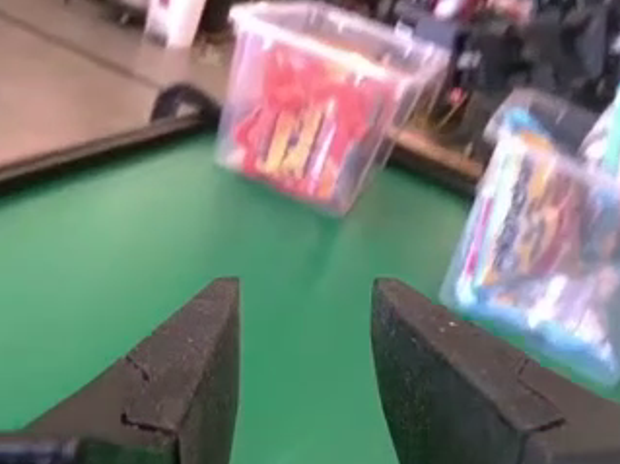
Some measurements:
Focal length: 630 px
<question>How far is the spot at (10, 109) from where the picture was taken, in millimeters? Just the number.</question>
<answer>2526</answer>
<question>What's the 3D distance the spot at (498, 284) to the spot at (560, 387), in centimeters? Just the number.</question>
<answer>45.4</answer>
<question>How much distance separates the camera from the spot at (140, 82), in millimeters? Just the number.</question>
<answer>3318</answer>
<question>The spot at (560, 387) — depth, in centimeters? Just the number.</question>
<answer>7.1</answer>
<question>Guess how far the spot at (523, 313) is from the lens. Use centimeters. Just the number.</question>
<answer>51.4</answer>
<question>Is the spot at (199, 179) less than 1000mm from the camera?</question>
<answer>yes</answer>
